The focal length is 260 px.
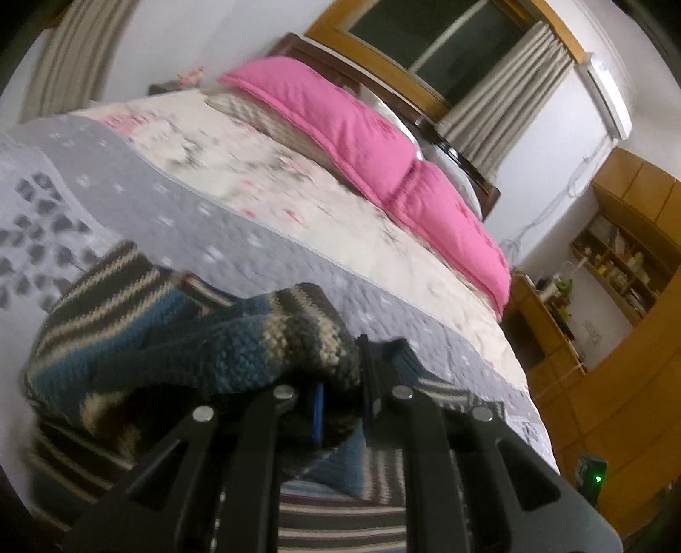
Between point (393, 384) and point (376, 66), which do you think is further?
point (376, 66)

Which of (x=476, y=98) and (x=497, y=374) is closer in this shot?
(x=497, y=374)

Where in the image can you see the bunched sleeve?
(255, 335)

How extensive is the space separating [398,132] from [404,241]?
0.413m

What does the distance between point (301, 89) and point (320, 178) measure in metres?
0.297

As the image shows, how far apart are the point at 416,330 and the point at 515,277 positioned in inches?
85.67

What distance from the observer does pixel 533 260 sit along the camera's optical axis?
201.8cm

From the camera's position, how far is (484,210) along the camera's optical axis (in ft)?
5.441

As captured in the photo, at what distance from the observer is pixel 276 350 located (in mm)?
85

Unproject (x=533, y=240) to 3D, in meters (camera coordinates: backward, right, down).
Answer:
(-1.897, 1.738, -0.373)

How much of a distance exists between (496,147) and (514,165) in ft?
0.888

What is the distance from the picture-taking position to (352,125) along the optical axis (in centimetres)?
67.0

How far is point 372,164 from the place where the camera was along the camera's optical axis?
2.362 feet

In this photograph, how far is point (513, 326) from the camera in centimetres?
185.0

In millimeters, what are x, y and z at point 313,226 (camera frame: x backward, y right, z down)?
(-427, -46, -90)

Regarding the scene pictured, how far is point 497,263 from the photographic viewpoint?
2.951 ft

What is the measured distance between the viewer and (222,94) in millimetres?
568

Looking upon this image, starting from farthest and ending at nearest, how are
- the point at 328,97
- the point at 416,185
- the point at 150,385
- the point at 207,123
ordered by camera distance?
1. the point at 416,185
2. the point at 328,97
3. the point at 207,123
4. the point at 150,385
